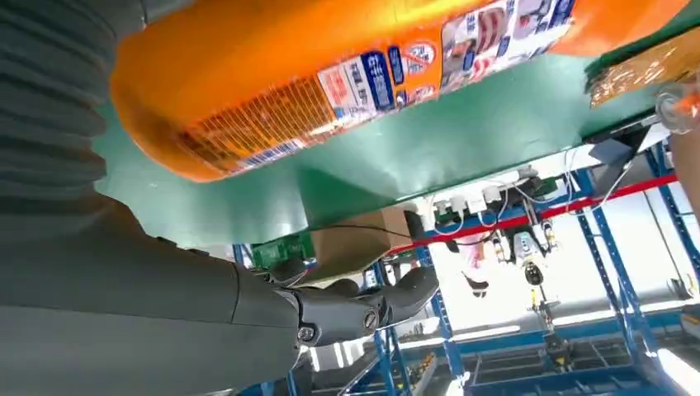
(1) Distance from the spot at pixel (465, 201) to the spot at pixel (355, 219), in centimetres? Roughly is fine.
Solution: 28 centimetres
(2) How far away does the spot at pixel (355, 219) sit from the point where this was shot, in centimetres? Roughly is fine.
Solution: 89 centimetres
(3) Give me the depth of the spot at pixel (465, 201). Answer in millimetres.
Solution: 911 millimetres
